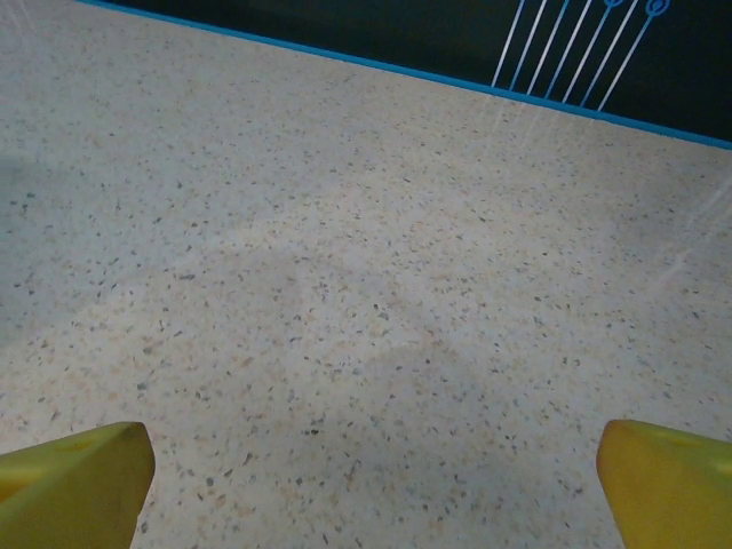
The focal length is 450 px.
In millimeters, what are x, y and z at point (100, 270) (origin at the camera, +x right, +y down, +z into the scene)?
(-133, -4, 221)

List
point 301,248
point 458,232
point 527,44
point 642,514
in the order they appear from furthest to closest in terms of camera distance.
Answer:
point 527,44 → point 458,232 → point 301,248 → point 642,514

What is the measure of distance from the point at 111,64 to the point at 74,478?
0.379 metres

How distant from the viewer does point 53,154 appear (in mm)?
272

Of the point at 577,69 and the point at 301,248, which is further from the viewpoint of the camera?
the point at 577,69

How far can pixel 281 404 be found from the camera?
7.46 inches

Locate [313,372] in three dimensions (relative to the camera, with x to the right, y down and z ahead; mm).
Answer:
(-24, 42, 201)

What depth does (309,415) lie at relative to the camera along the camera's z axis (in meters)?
0.188

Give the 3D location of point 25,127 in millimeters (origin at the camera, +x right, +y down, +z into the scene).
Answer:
(-220, -98, 285)

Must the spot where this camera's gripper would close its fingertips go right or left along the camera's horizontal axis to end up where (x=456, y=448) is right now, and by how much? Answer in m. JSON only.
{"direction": "right", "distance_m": 0.036}

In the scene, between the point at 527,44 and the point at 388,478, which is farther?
the point at 527,44

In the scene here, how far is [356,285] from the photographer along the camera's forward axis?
0.238 meters

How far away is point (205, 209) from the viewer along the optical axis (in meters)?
0.259

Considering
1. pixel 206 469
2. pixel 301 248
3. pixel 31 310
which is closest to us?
pixel 206 469

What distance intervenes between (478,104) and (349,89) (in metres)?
0.116

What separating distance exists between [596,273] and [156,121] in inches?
12.13

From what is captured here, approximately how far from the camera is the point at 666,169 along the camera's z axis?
1.214 feet

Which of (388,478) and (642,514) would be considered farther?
(388,478)

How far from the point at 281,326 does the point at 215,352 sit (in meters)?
0.032

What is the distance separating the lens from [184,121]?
31.4cm

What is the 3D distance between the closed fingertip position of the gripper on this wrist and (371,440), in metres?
0.097

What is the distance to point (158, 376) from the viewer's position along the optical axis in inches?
7.45

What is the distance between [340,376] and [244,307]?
5.9 centimetres

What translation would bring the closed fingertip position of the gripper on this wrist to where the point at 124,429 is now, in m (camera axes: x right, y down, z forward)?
(-0.049, -0.006, -0.007)

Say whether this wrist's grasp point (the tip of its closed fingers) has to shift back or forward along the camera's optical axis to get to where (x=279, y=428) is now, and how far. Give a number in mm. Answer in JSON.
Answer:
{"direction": "forward", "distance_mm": 90}

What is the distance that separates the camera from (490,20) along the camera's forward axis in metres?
0.411

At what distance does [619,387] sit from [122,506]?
218mm
